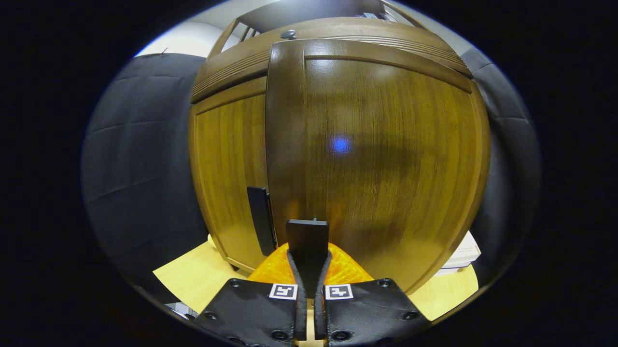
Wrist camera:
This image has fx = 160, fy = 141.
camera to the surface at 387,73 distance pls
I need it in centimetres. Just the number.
8.4
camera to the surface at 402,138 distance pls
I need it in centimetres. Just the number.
9.8
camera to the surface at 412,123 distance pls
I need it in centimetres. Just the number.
9.2
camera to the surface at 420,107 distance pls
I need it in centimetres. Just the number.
8.5
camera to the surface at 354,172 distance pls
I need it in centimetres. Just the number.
11.8
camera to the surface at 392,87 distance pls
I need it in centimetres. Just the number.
8.7
